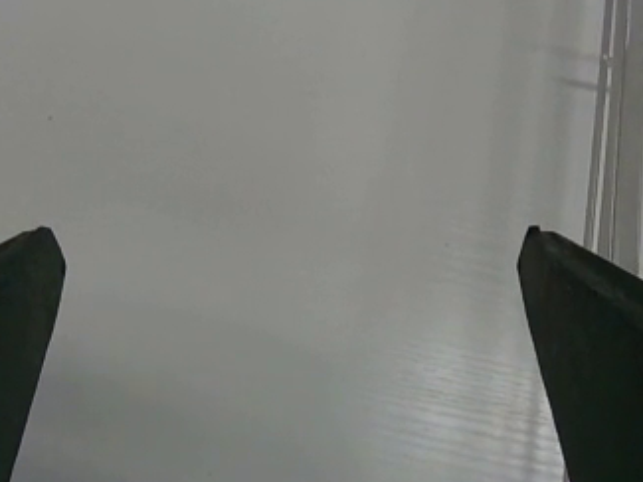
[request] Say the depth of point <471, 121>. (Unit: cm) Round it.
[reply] roughly 36 centimetres
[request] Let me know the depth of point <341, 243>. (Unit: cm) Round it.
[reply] roughly 34 centimetres
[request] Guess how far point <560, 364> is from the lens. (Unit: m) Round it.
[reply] roughly 0.13 metres
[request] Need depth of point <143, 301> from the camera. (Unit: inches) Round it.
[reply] roughly 13 inches
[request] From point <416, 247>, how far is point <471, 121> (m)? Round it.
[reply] roughly 0.07 metres
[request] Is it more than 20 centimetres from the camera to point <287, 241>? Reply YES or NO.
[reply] YES
